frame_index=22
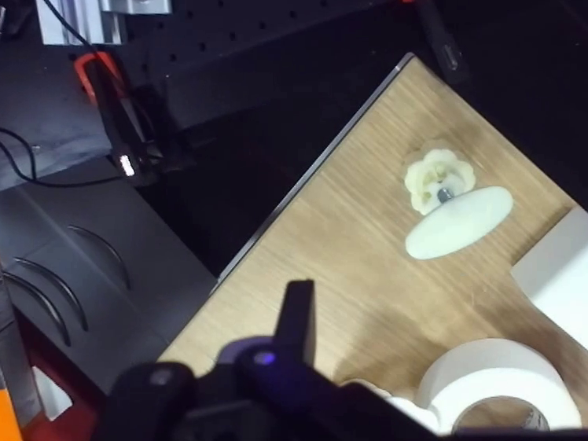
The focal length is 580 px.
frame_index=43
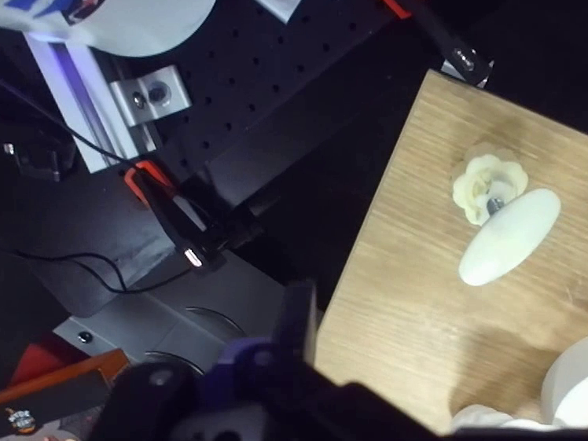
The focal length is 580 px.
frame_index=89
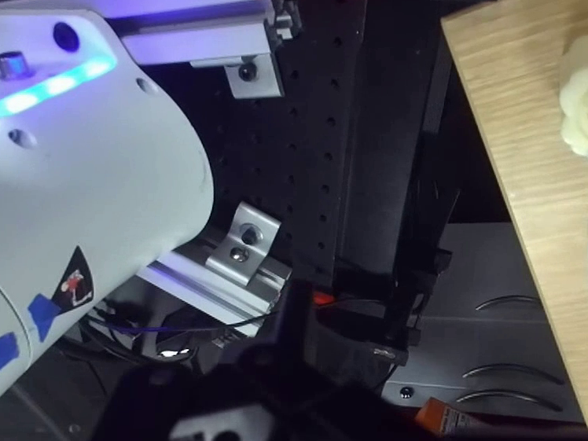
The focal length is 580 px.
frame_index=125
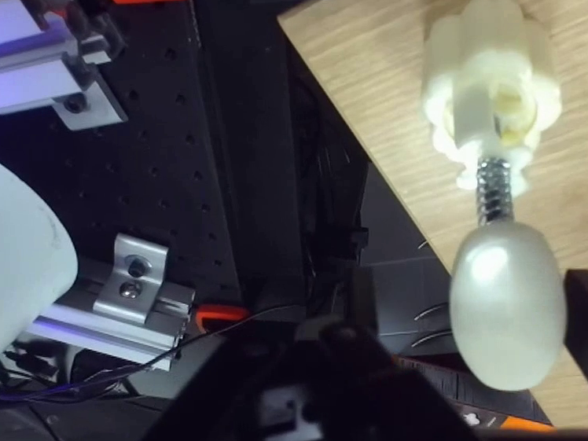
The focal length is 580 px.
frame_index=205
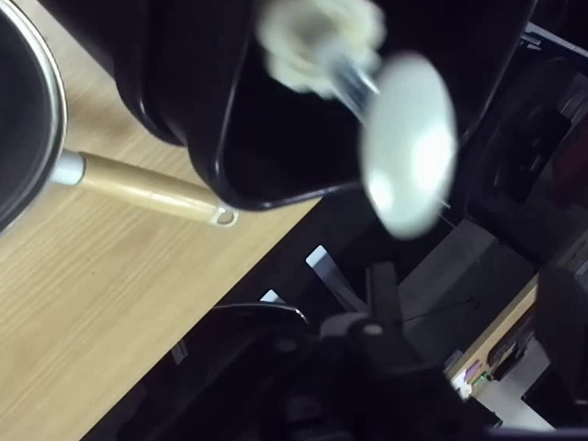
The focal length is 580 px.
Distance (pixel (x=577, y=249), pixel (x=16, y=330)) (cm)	135.1
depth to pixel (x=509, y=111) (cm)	153.7
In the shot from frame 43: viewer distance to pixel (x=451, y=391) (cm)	49.5
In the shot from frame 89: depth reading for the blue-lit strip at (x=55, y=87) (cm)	30.8
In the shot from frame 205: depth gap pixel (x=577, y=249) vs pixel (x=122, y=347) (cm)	83.4
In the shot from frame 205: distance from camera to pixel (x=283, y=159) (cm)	25.5
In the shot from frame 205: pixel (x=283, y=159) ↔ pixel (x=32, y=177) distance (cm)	14.9
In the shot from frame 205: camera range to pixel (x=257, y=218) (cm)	62.9
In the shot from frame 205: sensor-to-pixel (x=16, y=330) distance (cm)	51.0
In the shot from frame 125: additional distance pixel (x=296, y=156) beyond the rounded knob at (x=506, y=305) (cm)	20.4
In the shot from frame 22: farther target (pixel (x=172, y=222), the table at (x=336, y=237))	pixel (x=172, y=222)
